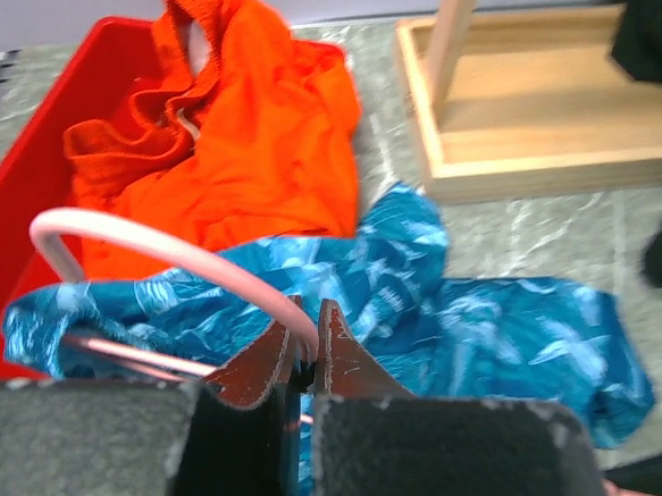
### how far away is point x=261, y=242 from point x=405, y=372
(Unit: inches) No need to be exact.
Around 6in

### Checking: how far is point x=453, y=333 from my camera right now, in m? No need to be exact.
Around 0.35m

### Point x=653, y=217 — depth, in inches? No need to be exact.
Around 19in

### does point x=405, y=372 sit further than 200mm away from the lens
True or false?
True

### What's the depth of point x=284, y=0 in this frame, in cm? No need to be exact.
Around 61cm

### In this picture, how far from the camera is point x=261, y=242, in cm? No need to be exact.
Around 37cm

